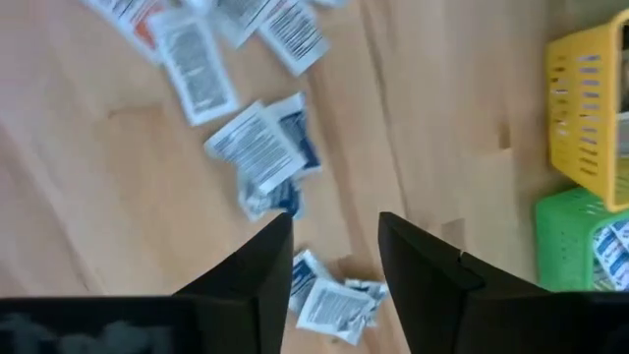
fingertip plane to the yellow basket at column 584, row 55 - 0.097 m
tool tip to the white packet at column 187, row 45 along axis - 0.103 m
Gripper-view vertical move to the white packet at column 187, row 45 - Up
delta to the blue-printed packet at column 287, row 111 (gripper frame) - 0.027 m left, then 0.023 m up, then 0.109 m forward
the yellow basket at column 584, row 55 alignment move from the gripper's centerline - 0.144 m right, then 0.057 m up
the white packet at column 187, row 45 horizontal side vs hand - Left
